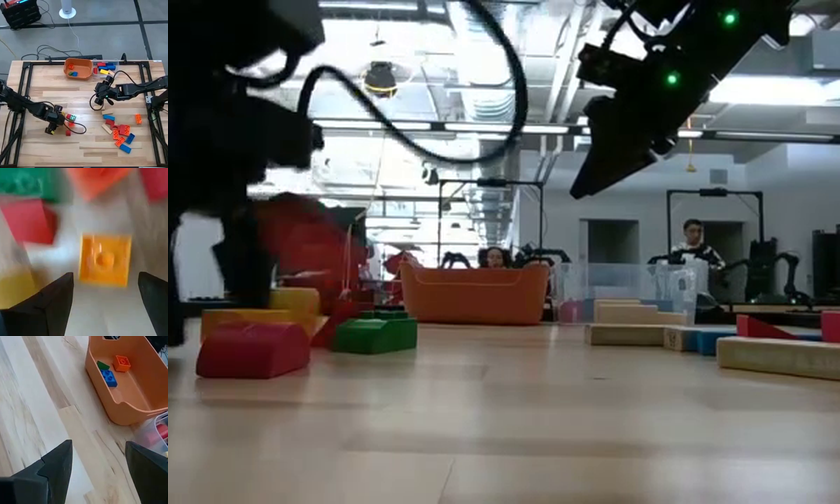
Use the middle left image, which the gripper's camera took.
am i right that the small orange square brick at (104, 259) is further from camera than point (163, 293)
Return a boolean. true
How far from the camera would you say point (67, 251) is? Give it in centimetres. Digits only. 12.3
what depth is point (100, 328) at
Give it in centimetres. Digits only. 12.2
At what distance from the camera does point (58, 274) appear? Give it in centimetres. Digits only. 12.4
For this image, determine the depth of point (152, 218). Give it in centimetres. Digits only. 11.5
i need the depth for point (130, 185)
Give it in centimetres. Digits only. 11.6
